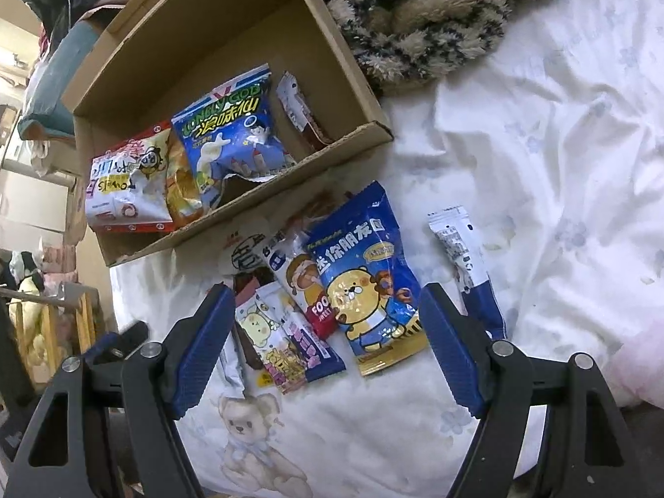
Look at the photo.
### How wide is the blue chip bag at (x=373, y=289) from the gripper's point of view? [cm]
Roughly 6 cm.

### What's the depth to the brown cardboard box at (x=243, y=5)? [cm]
Roughly 23 cm.

